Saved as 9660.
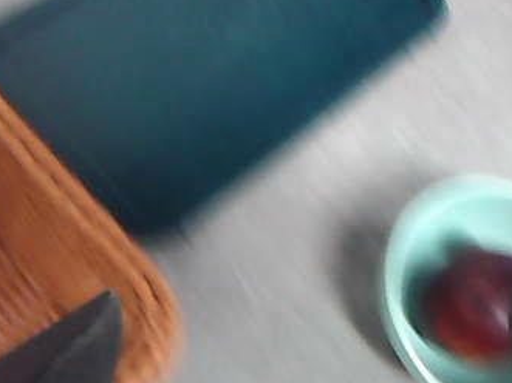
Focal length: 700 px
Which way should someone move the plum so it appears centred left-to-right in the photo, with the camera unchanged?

Left.

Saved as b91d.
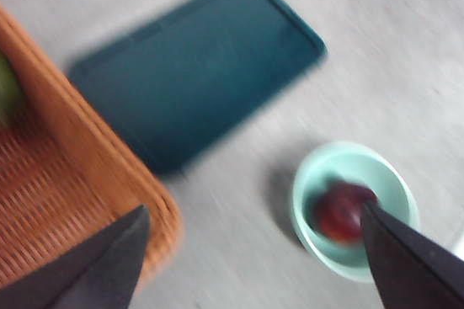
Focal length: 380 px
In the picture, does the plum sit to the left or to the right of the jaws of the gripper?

Right.

